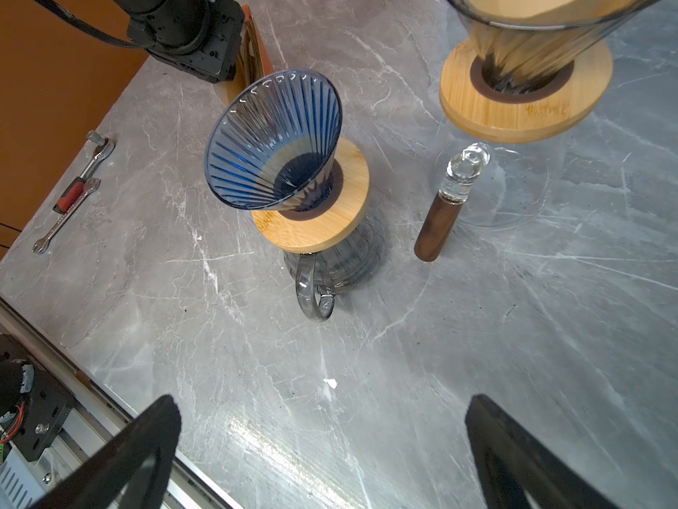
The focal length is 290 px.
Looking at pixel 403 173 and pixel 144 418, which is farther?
pixel 403 173

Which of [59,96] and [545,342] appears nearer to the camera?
[545,342]

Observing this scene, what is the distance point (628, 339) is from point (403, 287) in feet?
0.563

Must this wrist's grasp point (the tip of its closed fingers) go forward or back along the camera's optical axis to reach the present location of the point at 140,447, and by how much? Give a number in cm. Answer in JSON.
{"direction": "back", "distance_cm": 2.3}

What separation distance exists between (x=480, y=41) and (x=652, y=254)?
0.748 feet

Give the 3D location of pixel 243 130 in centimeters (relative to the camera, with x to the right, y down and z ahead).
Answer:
(-7.0, -8.4, 20.2)

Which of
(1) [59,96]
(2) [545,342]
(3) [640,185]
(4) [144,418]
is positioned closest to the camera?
(4) [144,418]

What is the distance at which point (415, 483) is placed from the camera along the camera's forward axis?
0.764 feet

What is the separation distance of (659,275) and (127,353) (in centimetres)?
53.8

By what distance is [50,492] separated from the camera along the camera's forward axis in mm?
57

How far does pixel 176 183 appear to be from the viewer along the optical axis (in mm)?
430

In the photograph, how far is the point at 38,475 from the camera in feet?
1.044

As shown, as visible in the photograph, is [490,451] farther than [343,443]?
No

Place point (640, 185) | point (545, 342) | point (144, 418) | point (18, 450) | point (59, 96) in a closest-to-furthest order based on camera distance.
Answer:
point (144, 418), point (545, 342), point (640, 185), point (18, 450), point (59, 96)

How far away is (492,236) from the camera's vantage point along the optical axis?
11.16 inches

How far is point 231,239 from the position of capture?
364 millimetres

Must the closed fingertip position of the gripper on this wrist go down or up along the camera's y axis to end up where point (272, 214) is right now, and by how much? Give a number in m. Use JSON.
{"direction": "up", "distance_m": 0.078}

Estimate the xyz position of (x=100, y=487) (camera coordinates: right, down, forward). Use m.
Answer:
(-0.051, 0.047, 0.060)

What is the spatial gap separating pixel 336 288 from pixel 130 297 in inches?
11.64

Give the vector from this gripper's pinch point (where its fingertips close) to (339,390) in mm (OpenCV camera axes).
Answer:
(5, 71, 175)

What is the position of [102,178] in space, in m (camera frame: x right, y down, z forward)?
(-0.427, -0.128, 0.490)

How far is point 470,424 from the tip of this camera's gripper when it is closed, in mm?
49

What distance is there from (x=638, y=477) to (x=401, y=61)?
0.452 meters

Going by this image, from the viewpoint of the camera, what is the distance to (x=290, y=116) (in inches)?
8.09

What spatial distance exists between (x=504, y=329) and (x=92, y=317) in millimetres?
499

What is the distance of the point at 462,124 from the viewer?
0.198 m

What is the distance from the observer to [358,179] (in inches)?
8.50
